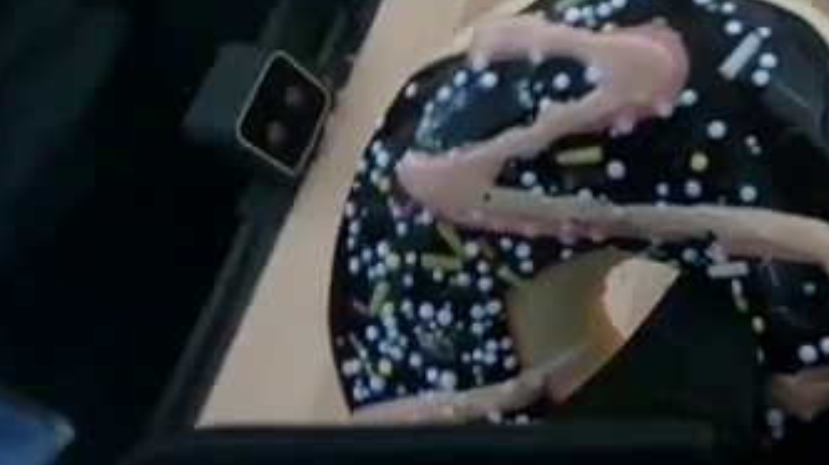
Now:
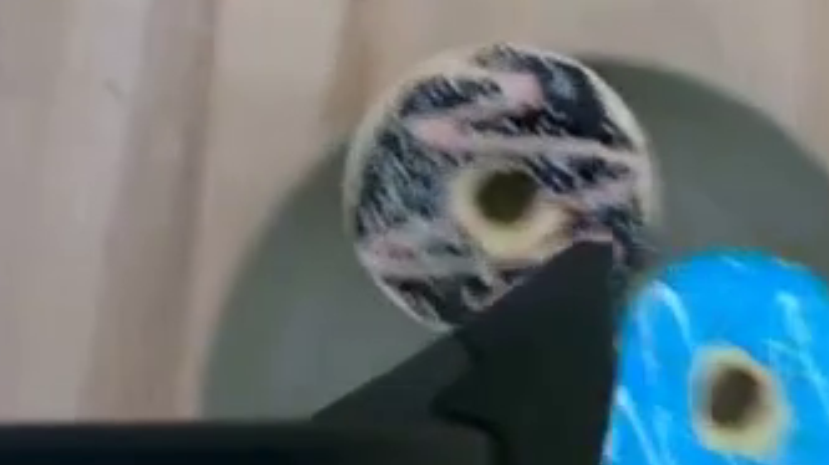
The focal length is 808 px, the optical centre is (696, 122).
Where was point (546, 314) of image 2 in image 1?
on the gripper
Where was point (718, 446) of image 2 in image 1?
out of view
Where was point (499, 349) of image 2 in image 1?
on the gripper
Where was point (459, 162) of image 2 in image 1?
out of view
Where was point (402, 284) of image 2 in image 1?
out of view
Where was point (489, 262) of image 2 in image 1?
out of view
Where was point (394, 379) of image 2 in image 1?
on the gripper
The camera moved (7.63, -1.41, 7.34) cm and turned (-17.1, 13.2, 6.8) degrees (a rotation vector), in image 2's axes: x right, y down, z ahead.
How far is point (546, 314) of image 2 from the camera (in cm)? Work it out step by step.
Same point in image 1: it moves with the camera, so can't triangulate
Depth ≈ 7.8 cm
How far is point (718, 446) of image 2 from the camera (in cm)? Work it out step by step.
Same point in image 1: out of view, so can't triangulate
Depth ≈ 21.7 cm
